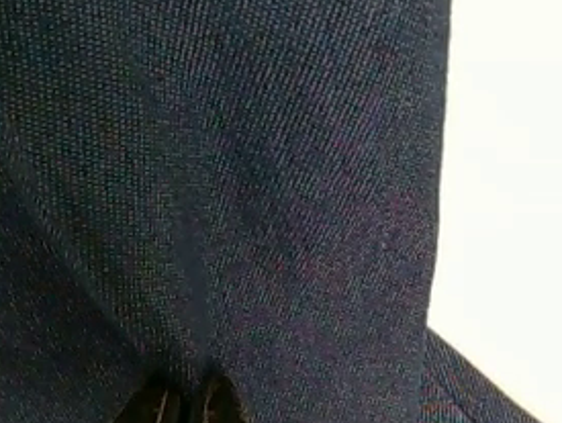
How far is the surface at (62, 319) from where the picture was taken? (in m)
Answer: Maybe 0.143 metres.
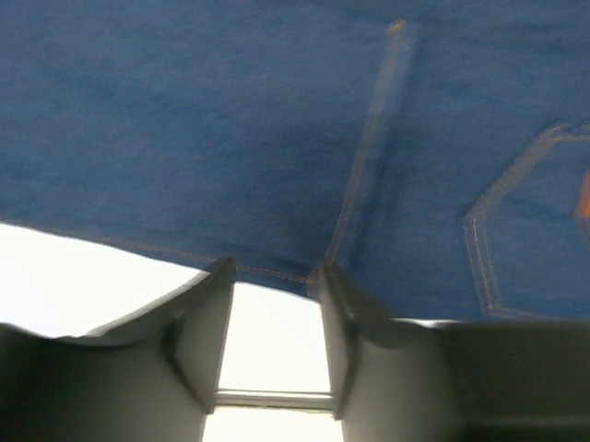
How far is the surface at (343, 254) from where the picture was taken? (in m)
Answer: Maybe 0.261 metres.
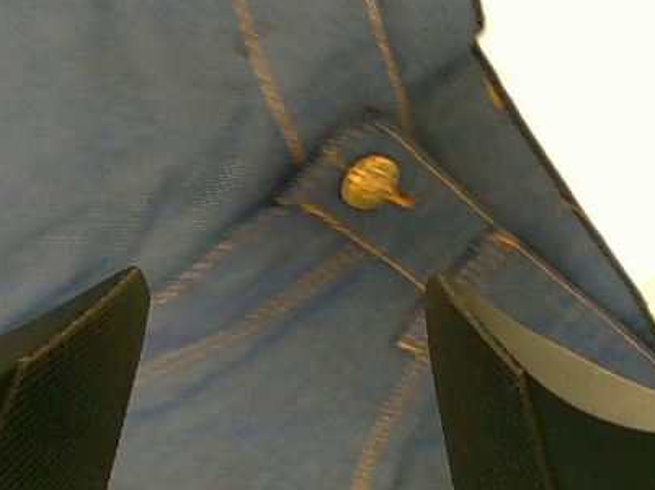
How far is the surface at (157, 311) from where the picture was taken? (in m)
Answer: Maybe 0.259 metres.
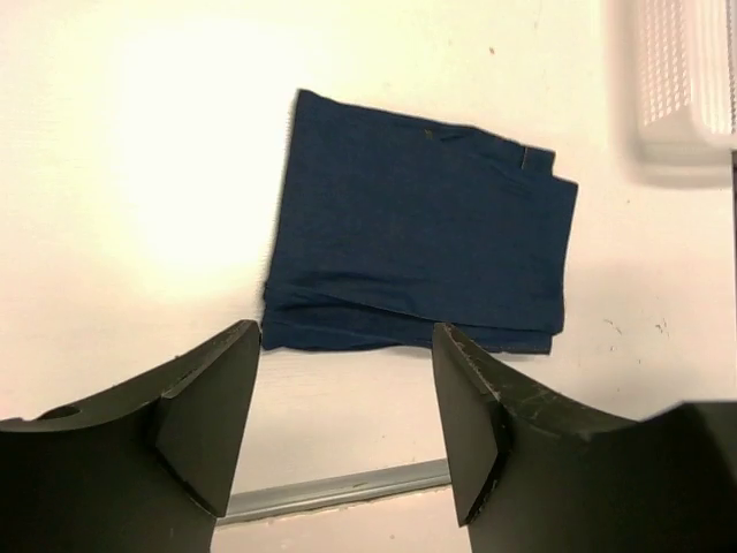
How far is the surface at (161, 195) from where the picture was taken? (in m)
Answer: Maybe 0.432 metres.
